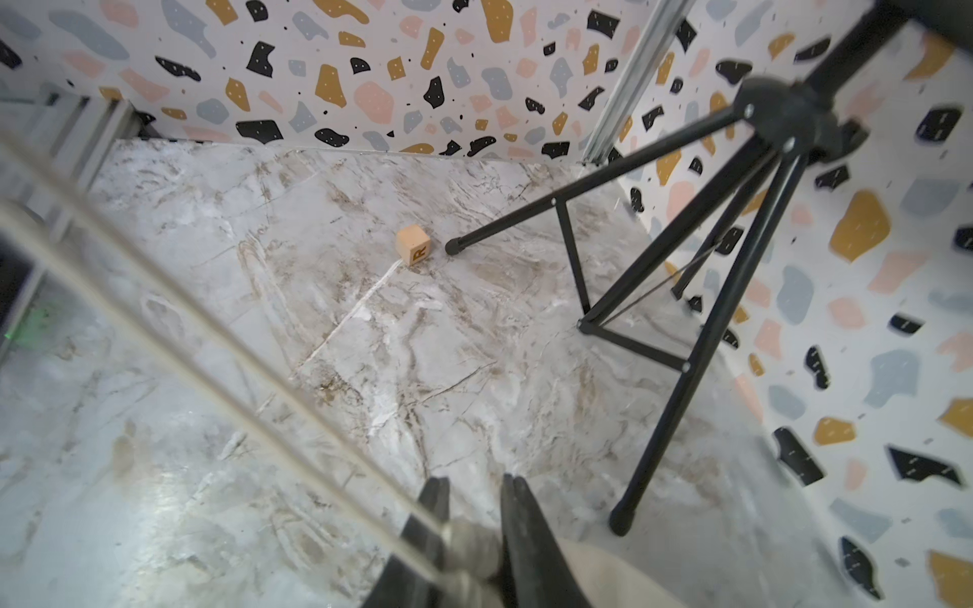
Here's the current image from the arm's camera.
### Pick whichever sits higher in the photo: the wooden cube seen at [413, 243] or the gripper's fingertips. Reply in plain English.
The wooden cube seen at [413, 243] is higher in the photo.

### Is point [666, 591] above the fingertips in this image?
No.

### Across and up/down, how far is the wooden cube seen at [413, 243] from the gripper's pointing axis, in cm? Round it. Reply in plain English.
Aligning the claw with the wooden cube seen at [413, 243] in the gripper's frame takes 8 centimetres left and 3 centimetres down.

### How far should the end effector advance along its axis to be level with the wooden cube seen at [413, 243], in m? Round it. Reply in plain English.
The gripper's remaining advance to be level with the wooden cube seen at [413, 243] is 0.31 metres.

